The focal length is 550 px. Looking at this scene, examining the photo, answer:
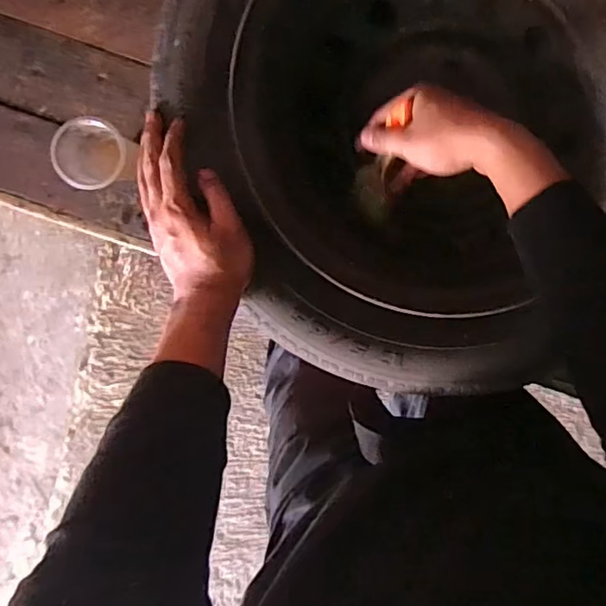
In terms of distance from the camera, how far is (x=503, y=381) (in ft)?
1.586

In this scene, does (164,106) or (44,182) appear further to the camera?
(44,182)

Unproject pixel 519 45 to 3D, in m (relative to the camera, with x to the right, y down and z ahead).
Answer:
(0.237, -0.285, 0.545)

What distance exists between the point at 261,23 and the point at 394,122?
14.5 centimetres

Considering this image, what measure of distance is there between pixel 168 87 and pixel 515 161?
0.312 metres

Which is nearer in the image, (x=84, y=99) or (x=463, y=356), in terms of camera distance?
(x=463, y=356)

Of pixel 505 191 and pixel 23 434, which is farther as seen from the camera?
pixel 23 434

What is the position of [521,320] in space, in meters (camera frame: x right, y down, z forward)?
(0.199, 0.016, 0.466)

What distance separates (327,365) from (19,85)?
1.623 ft

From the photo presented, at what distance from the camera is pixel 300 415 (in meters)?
0.682

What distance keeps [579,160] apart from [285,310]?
1.083 ft

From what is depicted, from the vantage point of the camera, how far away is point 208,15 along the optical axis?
48.4cm

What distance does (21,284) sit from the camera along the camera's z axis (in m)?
1.572

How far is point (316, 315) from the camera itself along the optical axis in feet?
1.654

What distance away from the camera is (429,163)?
0.409m

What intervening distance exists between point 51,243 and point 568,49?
4.392 feet

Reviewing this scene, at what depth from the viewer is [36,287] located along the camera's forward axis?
60.44 inches

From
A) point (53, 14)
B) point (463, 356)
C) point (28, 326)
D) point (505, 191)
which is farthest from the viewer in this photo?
point (28, 326)

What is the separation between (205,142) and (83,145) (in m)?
0.204

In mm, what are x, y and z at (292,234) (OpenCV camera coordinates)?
(-4, -62, 495)

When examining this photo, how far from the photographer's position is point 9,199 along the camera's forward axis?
2.381 ft

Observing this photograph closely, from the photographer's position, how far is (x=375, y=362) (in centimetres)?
50.0

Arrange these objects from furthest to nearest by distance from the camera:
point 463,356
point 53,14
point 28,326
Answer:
point 28,326, point 53,14, point 463,356
